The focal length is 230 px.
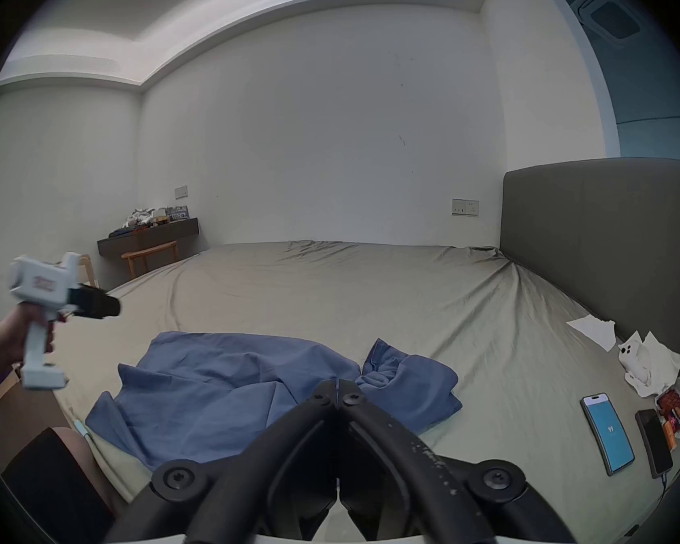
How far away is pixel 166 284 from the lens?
0.83 meters

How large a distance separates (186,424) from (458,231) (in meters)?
1.51

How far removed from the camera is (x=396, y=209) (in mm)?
1348

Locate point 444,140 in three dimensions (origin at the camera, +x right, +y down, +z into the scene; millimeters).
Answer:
(622, -797, 1155)

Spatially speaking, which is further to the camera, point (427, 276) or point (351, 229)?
point (351, 229)

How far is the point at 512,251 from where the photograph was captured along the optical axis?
1036mm

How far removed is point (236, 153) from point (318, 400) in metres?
1.80

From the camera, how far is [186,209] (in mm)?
1667

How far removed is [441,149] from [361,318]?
1.20 m

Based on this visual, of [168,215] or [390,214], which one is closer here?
[390,214]

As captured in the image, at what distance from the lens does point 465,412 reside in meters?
0.27

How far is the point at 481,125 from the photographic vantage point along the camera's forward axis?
3.477 feet

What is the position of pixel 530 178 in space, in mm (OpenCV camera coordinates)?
(909, -464, 795)

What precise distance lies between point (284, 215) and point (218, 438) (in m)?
1.44

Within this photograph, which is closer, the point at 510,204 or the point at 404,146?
the point at 510,204

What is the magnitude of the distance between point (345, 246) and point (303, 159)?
2.102ft

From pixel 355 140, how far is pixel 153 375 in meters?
1.46

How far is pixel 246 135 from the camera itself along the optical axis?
1.38 meters

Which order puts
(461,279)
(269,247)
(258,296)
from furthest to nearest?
1. (269,247)
2. (461,279)
3. (258,296)

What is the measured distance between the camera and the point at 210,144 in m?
1.45

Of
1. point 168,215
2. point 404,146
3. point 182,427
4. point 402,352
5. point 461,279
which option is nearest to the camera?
point 182,427

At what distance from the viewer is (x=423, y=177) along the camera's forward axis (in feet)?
4.11

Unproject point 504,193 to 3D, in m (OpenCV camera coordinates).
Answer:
(0.981, -0.484, 1.105)
